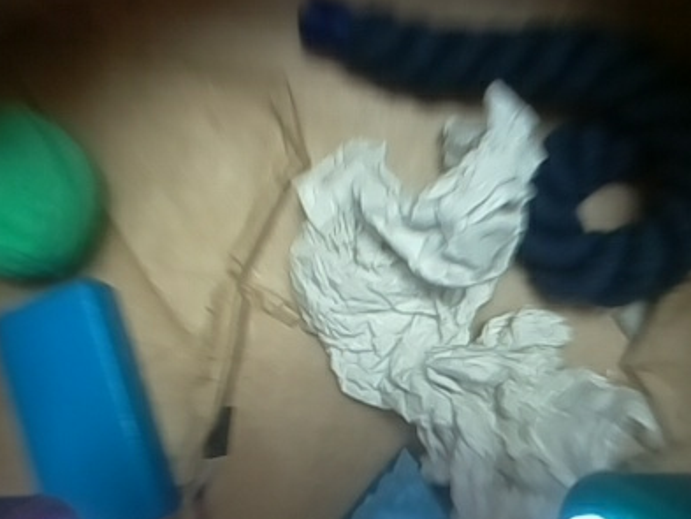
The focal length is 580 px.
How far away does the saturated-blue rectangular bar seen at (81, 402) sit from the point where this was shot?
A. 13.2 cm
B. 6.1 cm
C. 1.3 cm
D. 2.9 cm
A. 13.2 cm
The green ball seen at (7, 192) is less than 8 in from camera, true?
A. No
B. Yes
B. Yes
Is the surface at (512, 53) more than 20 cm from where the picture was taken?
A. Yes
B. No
B. No
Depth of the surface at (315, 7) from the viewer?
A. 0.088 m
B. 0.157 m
B. 0.157 m
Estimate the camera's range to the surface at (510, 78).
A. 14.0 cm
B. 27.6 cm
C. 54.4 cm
A. 14.0 cm
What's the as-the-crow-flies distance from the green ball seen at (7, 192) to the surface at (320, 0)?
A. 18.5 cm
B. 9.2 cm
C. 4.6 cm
B. 9.2 cm
